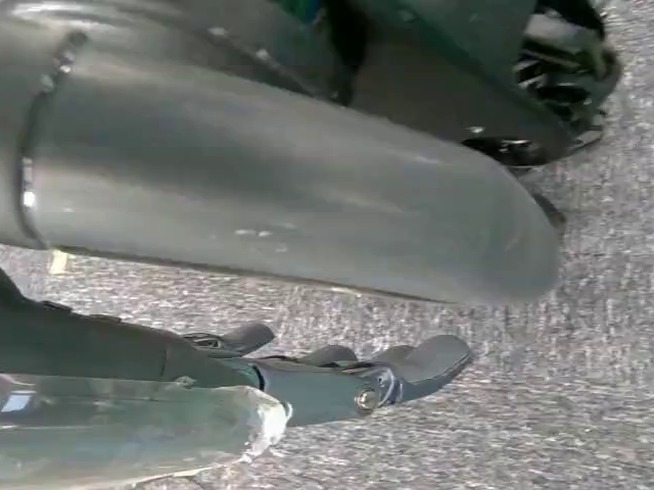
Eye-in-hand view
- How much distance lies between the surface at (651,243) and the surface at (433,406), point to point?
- 22.0 centimeters
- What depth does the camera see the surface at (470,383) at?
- 36.4 centimeters
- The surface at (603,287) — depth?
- 35.1 centimeters
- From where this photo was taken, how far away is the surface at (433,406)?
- 36.9 centimeters
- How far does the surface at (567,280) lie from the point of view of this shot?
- 36.0 centimeters
